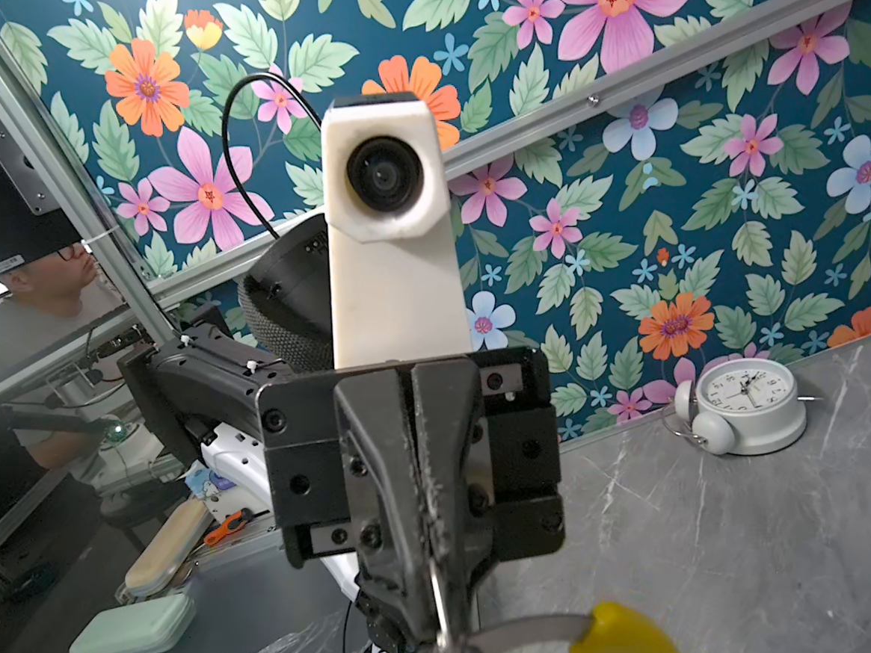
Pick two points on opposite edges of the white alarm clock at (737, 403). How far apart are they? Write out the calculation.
Actual size: about 11.8 cm
Opposite edges: (723, 362), (755, 454)
Size in the image = sqrt((755 - 723)^2 + (454 - 362)^2) = 97 px
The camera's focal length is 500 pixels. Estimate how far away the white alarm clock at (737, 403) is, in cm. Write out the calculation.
Distance = focal length * actual size / size in the image = 500 * 11.8 / 97 = 60.8 cm
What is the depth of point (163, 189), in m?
0.61
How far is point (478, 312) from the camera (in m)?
0.70
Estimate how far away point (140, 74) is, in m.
0.56
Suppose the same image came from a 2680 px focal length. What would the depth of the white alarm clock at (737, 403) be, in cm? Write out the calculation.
Distance = focal length * actual size / size in the image = 2680 * 11.8 / 97 = 326.0 cm
